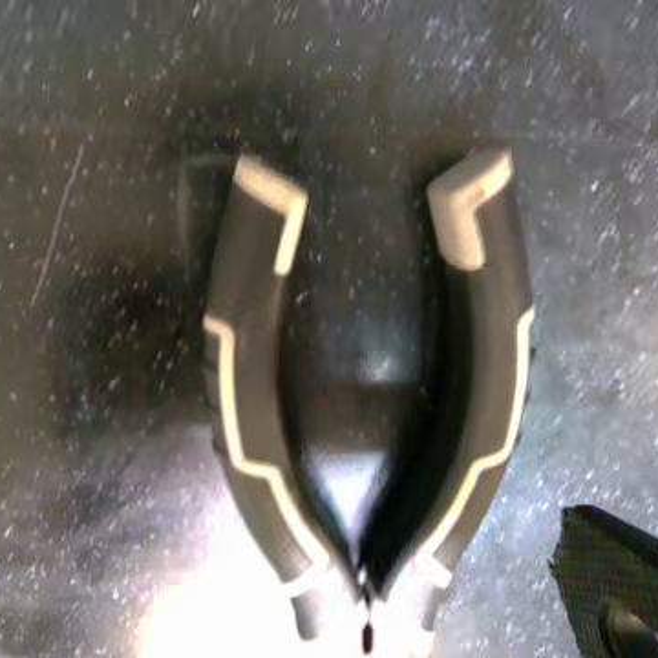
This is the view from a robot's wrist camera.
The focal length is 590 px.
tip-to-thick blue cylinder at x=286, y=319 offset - No thick blue cylinder visible
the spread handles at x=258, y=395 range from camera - 10 cm
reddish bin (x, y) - Not in the image
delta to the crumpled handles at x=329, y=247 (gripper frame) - Not visible
